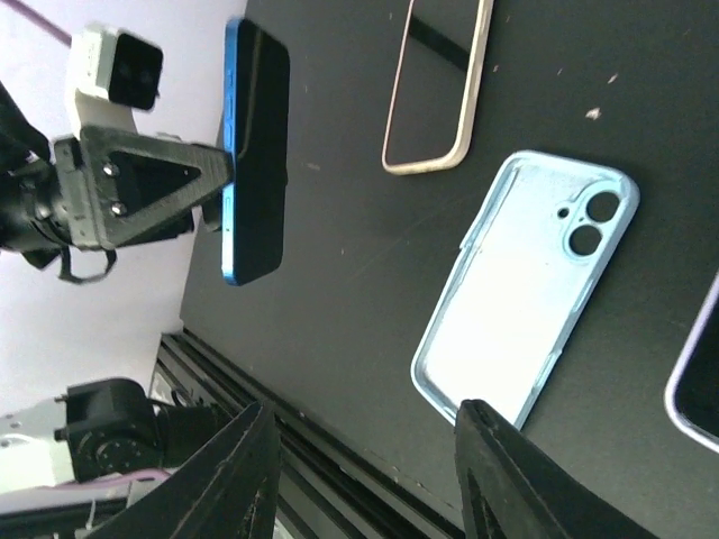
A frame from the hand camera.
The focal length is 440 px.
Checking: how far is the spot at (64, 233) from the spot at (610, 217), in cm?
I get 32.3cm.
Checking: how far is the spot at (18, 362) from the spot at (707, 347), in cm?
I get 77.9cm.
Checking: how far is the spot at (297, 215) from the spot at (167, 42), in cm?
I get 46.1cm.
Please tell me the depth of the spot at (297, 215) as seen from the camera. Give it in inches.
Around 17.6in.
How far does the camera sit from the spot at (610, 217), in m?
0.206m or so.
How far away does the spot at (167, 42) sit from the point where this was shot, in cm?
The depth is 69.2cm.
